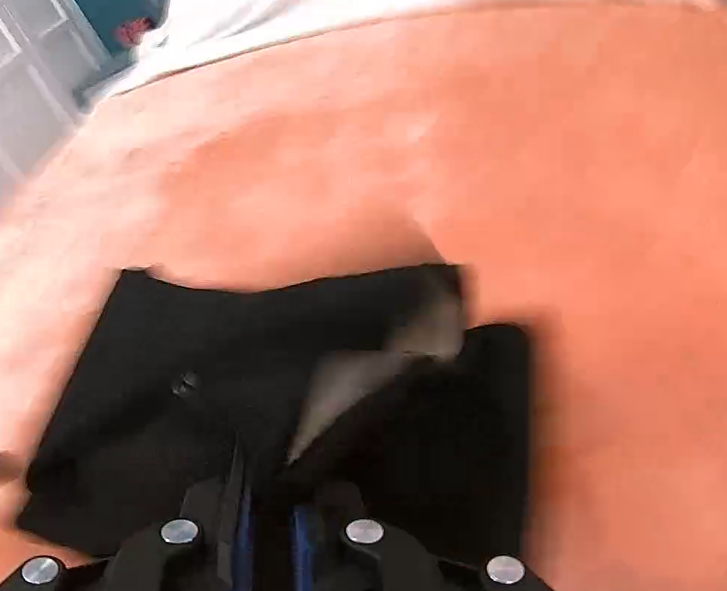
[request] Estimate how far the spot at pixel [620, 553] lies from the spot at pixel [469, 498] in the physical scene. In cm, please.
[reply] 9.0 centimetres
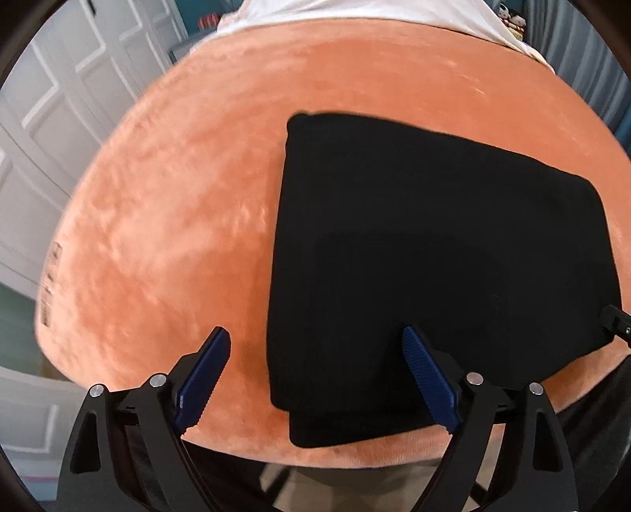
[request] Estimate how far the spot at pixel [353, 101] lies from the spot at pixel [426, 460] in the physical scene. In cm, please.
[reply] 35.8 centimetres
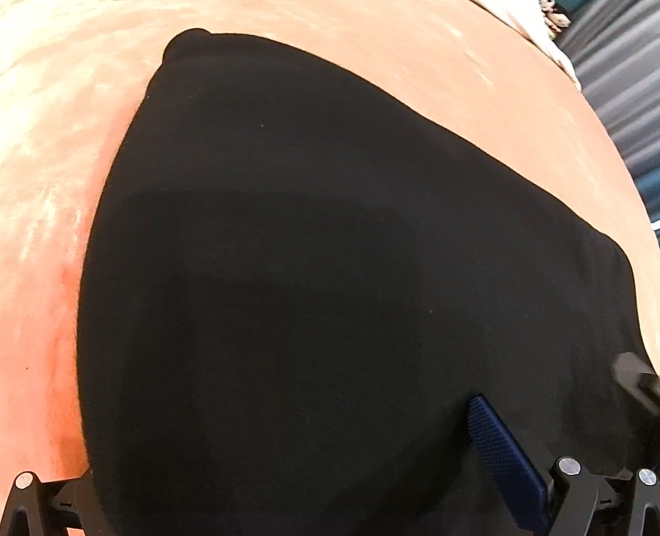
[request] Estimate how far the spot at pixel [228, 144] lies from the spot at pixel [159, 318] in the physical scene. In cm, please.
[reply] 6.5 centimetres
